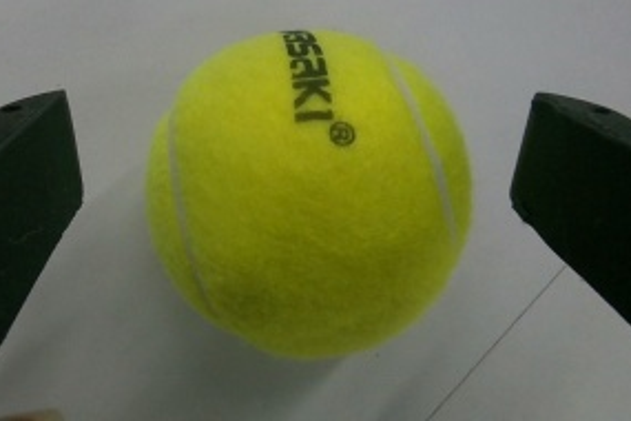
Query: What gripper opening do I need for the ball @ (306, 191)?
Result: Around 5.8 cm, I'd say.
Query: Range to the ball @ (306, 191)?
Result: It's roughly 7.1 cm from the lens.
